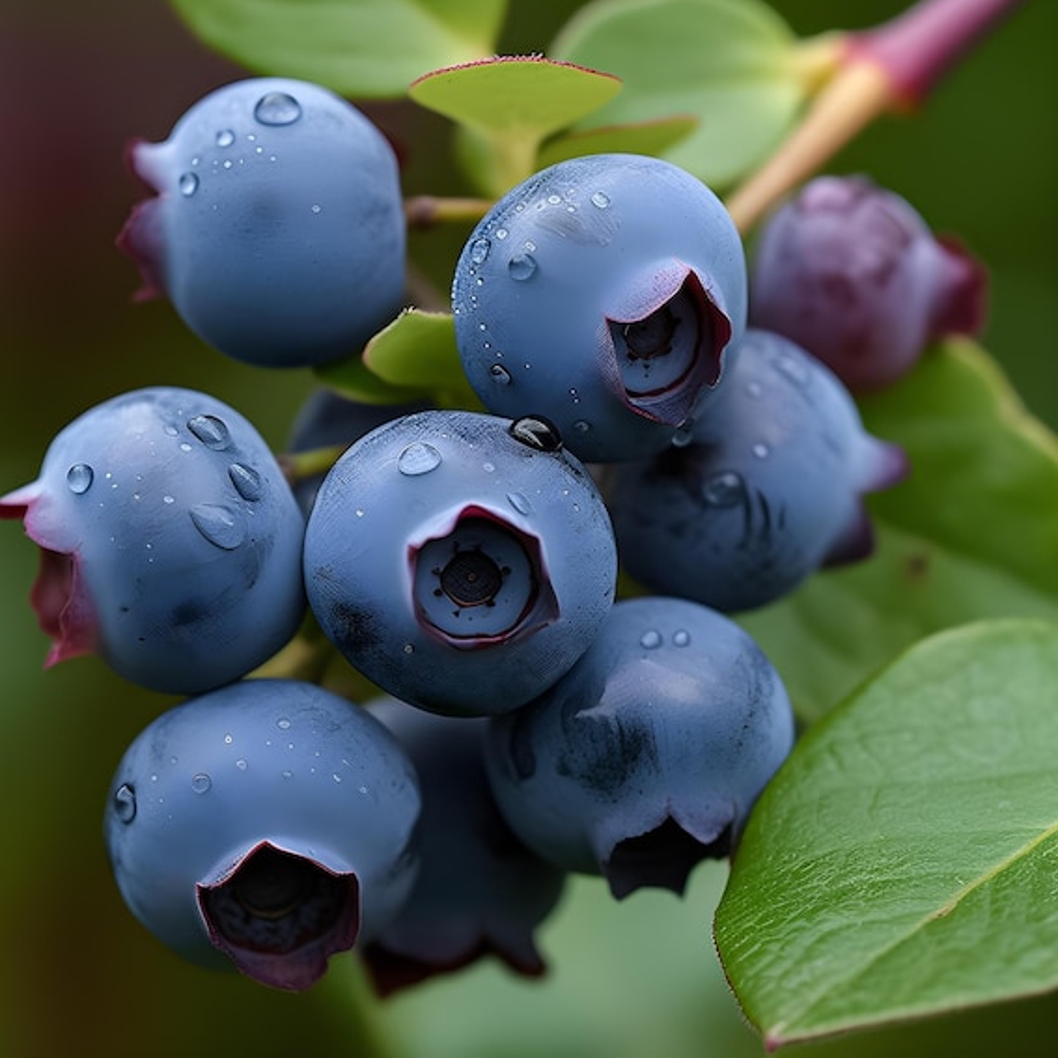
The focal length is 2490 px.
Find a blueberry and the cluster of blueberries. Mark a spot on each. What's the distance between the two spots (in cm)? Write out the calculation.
Blueberry: pixel (163, 542), depth ≈ 10.8 cm
Cluster of blueberries: pixel (461, 534), depth ≈ 10.5 cm
Gap in the image plane ≈ 1.3 cm
Depth gap = 10.8 − 10.5 = 0.3 cm
Straight-line distance = √(gap in the image plane² + depth gap²) = √(1.3² + 0.3²) = 1.3 cm
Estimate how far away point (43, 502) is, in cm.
11.0
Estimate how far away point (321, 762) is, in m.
0.110
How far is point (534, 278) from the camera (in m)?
0.107
